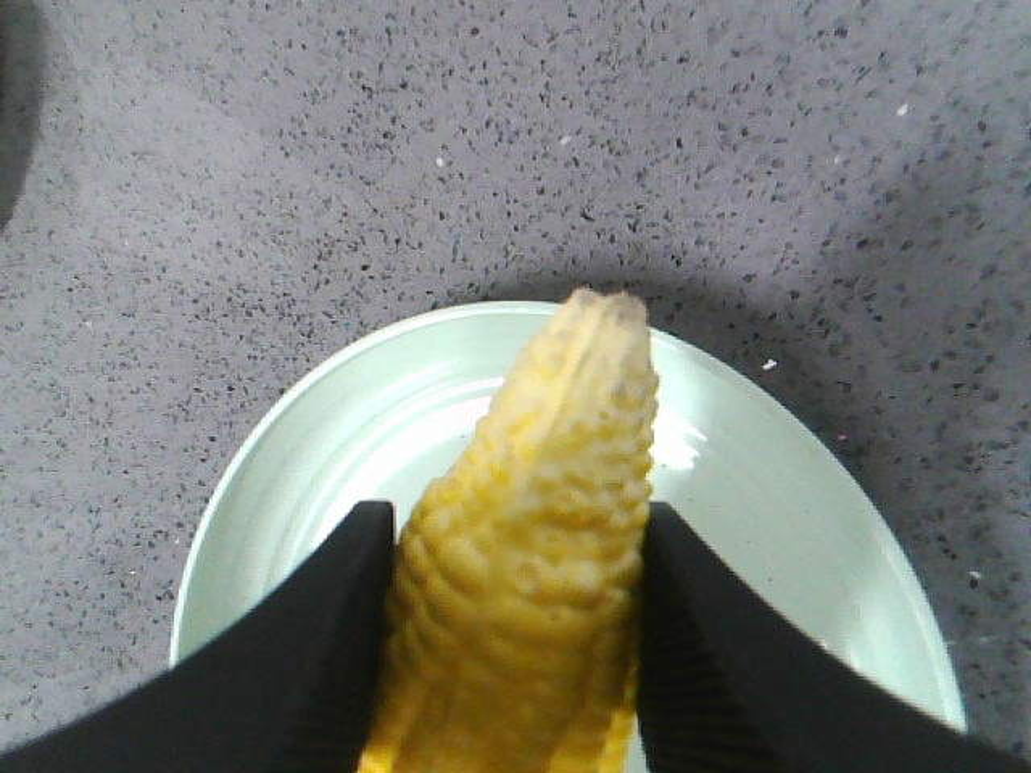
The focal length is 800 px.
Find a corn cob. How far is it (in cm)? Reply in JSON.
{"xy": [509, 677], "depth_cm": 9.7}
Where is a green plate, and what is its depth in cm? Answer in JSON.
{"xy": [380, 417], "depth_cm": 22.3}
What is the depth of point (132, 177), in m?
0.299
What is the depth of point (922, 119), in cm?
19.9
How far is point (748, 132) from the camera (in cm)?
21.4
